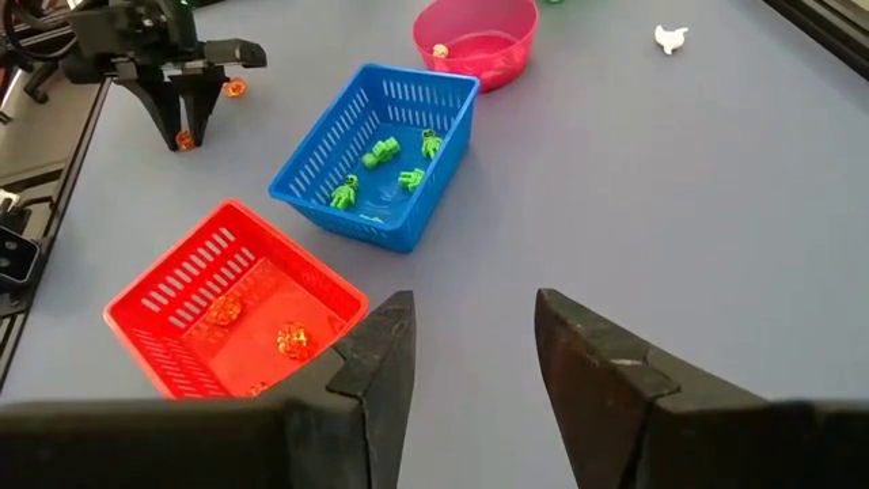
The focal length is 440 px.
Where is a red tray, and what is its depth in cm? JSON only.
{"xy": [207, 357], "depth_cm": 31.8}
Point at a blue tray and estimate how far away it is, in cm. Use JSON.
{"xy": [394, 102], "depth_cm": 39.7}
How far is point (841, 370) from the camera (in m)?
0.24
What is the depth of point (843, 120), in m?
0.33
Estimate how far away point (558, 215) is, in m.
0.33
